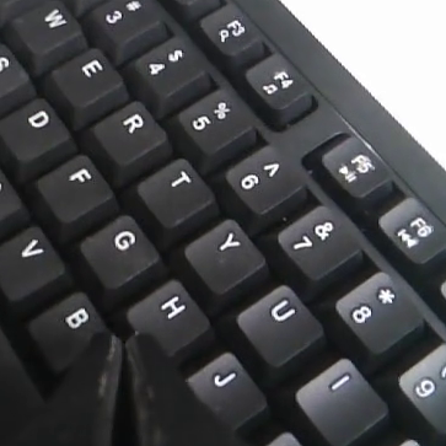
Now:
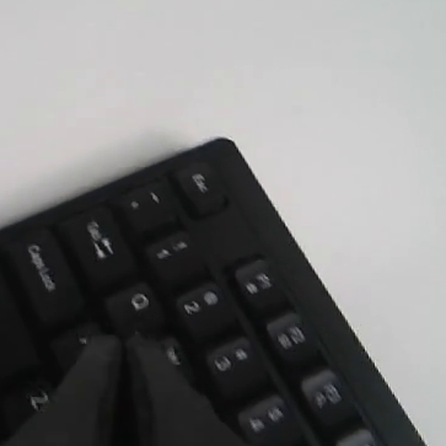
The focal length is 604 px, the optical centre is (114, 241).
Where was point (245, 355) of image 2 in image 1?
[134, 6]
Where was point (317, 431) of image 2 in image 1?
[218, 66]
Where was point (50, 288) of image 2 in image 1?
out of view
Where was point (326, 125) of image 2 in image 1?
out of view
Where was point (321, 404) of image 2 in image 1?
[219, 38]
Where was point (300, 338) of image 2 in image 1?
out of view
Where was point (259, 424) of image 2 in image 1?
[153, 65]
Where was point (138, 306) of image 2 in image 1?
out of view
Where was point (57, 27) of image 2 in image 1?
out of view
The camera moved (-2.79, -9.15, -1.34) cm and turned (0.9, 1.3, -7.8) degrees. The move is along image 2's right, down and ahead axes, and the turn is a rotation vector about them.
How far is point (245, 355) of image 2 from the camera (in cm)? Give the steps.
Match in image 1: (134, 6)
Lens distortion: small
Without the rotation = (134, 6) rotated by (-0.9, -1.3, 7.8) degrees = (151, 21)
Disparity in y = 21 − 355 = -334 px
Pixels from centre = 21 − 241 = -220 px
Depth = (focal length × move down − pixels from centre × move ahead) / disparity = (604 × (-9.15) − (-220) × (-1.34)) / (-334) = (-5526.6 − 294.8) / (-334) = -5821.4 / (-334) = 17.4 cm
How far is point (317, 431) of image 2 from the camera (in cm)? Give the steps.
Match in image 1: (218, 66)
Lens distortion: small
Without the rotation = (218, 66) rotated by (-0.9, -1.3, 7.8) degrees = (225, 92)
Disparity in y = 92 − 431 = -339 px
Pixels from centre = 92 − 241 = -149 px
Depth = (focal length × move down − pixels from centre × move ahead) / disparity = (604 × (-9.15) − (-149) × (-1.34)) / (-339) = (-5526.6 − 199.66) / (-339) = -5726.26 / (-339) = 16.9 cm
